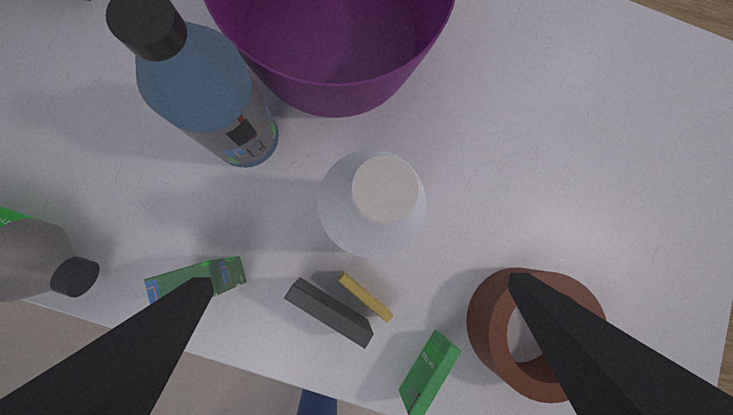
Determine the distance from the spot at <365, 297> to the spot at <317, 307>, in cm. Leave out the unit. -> 4.6
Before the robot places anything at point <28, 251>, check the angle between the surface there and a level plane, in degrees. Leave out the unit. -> 47
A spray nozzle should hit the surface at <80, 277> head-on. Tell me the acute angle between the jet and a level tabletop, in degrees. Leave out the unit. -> 0
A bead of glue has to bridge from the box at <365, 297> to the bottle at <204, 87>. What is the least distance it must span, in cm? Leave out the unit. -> 13.1
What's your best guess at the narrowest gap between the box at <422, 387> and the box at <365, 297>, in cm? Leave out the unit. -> 4.8
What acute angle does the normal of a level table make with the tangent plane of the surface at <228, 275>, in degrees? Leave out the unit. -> 0
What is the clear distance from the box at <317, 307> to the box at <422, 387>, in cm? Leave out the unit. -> 5.9
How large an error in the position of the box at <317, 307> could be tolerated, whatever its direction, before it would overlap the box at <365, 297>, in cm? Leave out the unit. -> 1.1
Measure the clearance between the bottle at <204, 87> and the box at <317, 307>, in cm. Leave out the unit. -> 11.6
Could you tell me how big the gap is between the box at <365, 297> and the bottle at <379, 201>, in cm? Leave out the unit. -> 2.0
